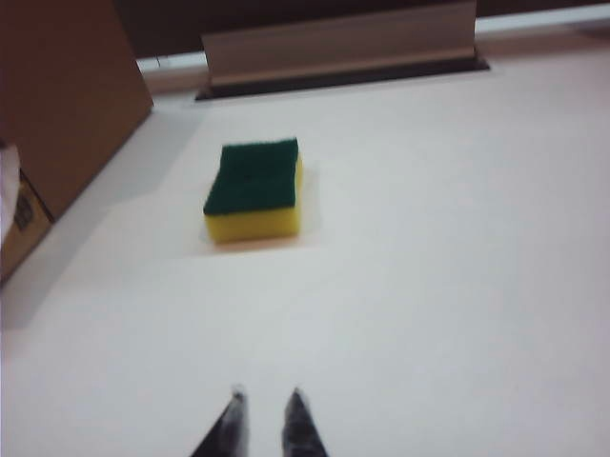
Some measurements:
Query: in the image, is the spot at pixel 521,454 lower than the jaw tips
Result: Yes.
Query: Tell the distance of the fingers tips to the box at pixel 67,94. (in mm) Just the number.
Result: 413
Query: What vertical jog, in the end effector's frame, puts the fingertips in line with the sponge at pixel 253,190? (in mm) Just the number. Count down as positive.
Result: 70
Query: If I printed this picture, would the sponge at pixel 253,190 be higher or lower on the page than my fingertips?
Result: Higher.
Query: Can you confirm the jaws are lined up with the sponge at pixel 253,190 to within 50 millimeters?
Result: No.
